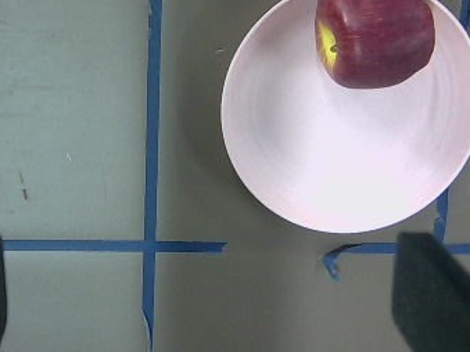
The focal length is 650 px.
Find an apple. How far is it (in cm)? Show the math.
Pixel: (376, 29)
Opposite edges: (315, 33), (434, 33)
Size in pixels = 434 - 315 = 119 px
Actual size ~ 7.9 cm
Distance from the camera = focal length * actual size / size in pixels = 650 * 7.9 / 119 = 43.2 cm
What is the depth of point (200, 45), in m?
0.50
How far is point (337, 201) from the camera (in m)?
0.51
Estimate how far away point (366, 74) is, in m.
0.43
